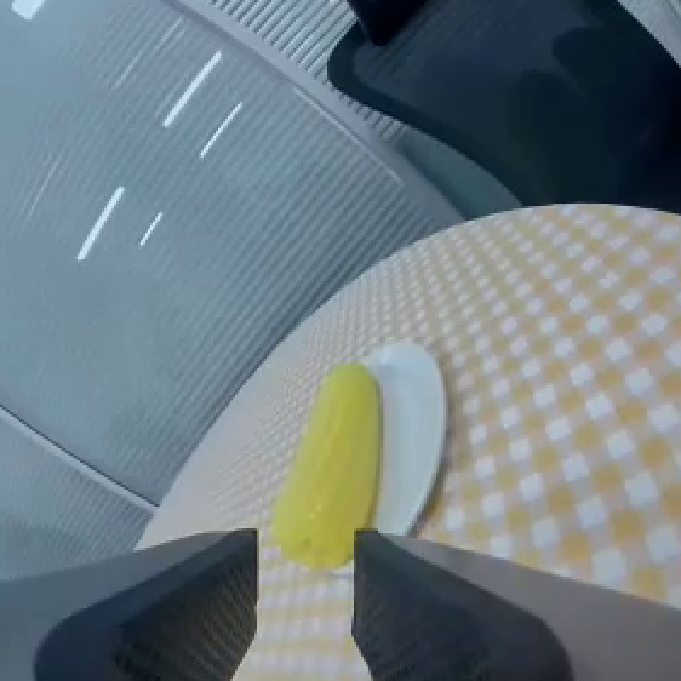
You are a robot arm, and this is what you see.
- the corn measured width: 2.2 in
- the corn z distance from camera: 8.1 in
